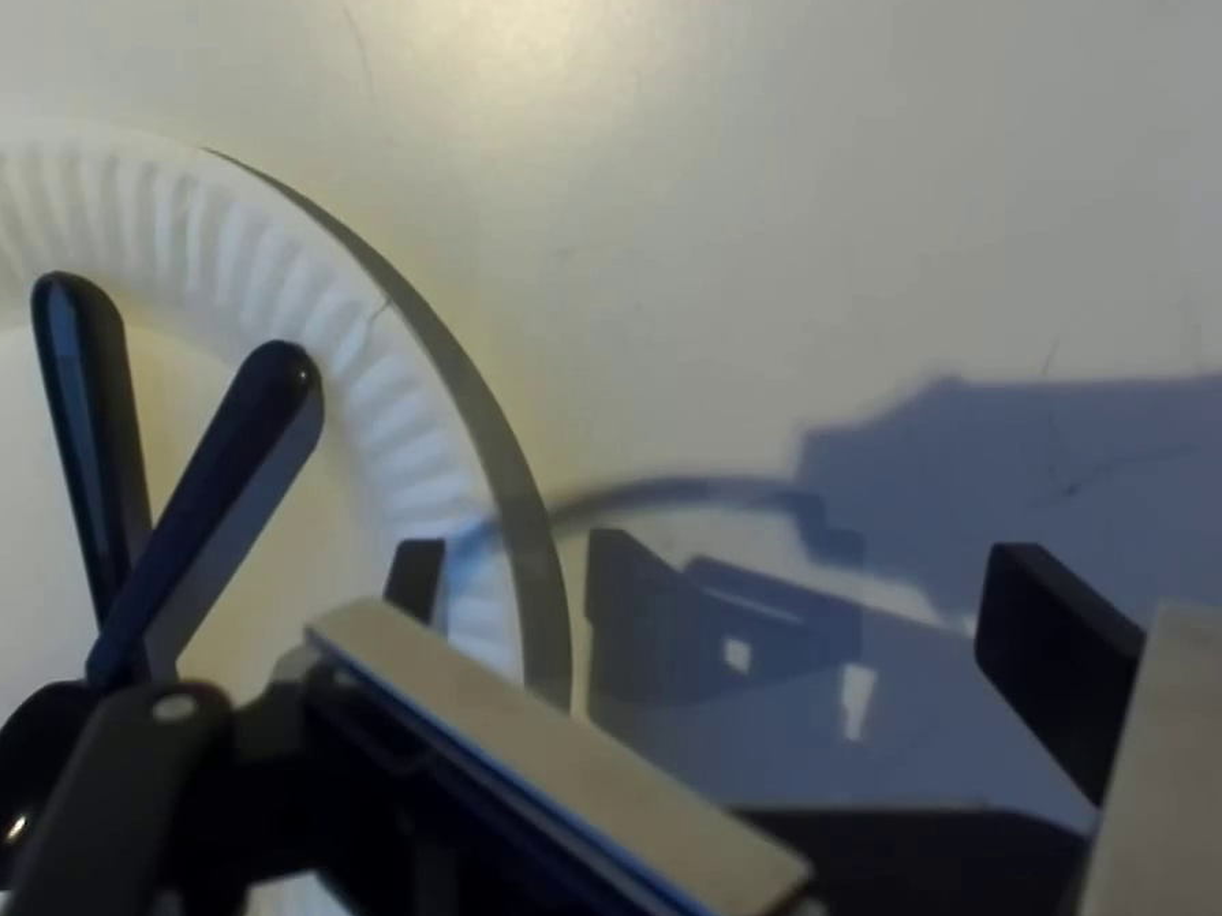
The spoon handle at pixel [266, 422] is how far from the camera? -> Approx. 21.6 centimeters
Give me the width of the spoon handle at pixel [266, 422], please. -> Approx. 2.1 centimeters
